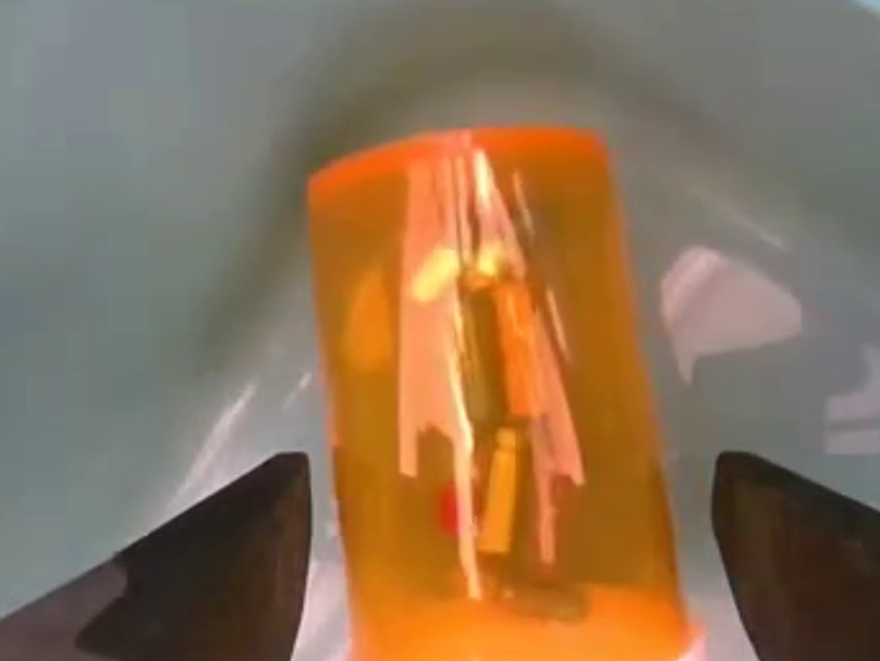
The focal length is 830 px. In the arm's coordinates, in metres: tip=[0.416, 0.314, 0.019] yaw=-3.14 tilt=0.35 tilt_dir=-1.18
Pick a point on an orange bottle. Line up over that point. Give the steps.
Orange bottle: at (496, 435)
Spot straight below the gripper: (516, 493)
Offset right in the picture ≈ -0.001 m
Offset up in the picture ≈ 0.010 m
Picture right, in the arm's axes = (cos(yaw), sin(yaw)) = (cos(-3.14), sin(-3.14)) = (-1.000, -0.002)
Picture up, in the arm's axes = (-sin(yaw), cos(yaw)) = (0.002, -1.000)
Move = offset right × picture right + offset up × picture up = -0.001 × (-1.000, -0.002) + 0.010 × (0.002, -1.000) = (0.001, -0.010) m
New position = tip + move = (0.416, 0.314) + (0.001, -0.010) = (0.417, 0.304) m
Length of the move = √(0.001² + (-0.010)²) = 0.010 m
Lined up already (within 0.02 m)? 0.010 < 0.02, so yes
